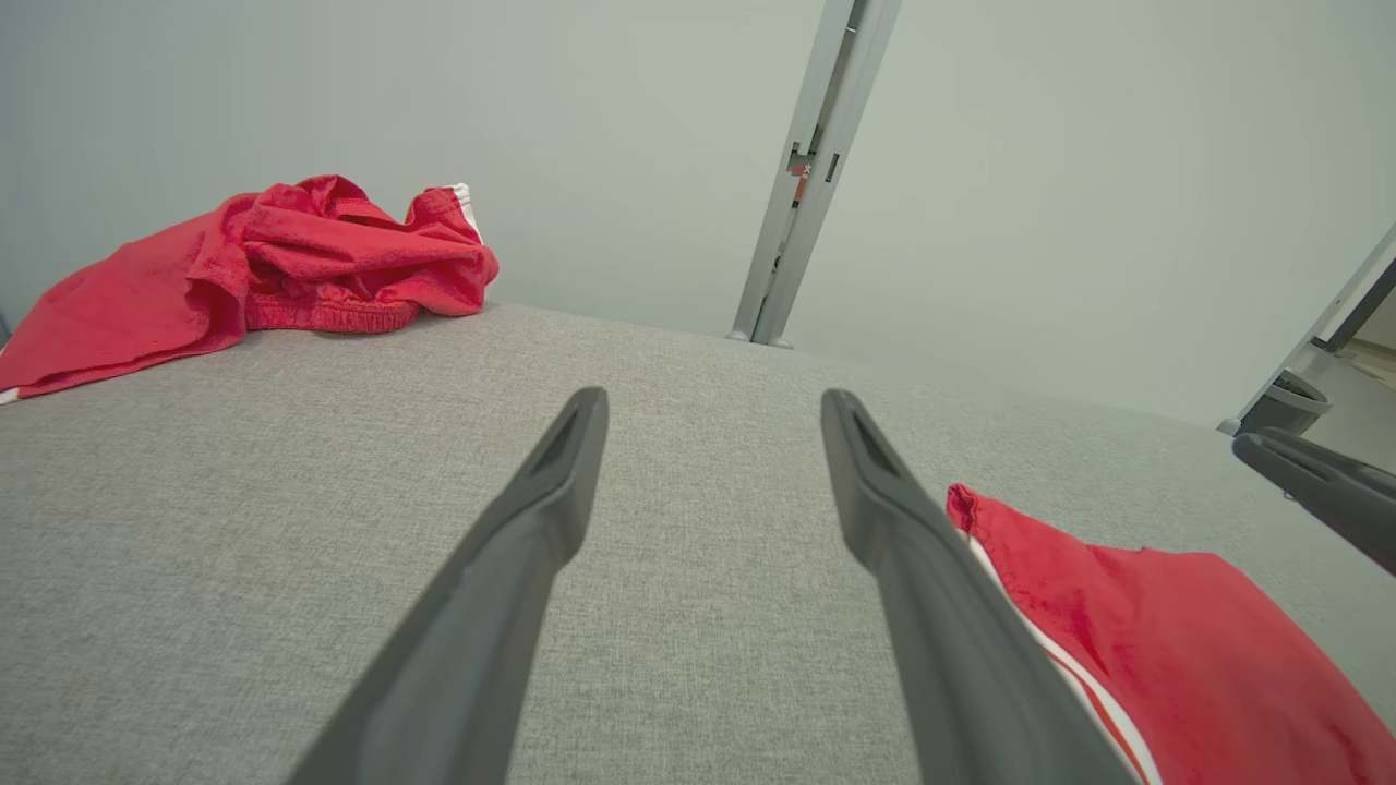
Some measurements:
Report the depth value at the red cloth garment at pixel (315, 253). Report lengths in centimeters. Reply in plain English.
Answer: From where the picture was taken, the red cloth garment at pixel (315, 253) is about 31.6 cm away.
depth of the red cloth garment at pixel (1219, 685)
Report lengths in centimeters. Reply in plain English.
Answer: Relative to the camera, the red cloth garment at pixel (1219, 685) sits at a depth of 20.5 cm.
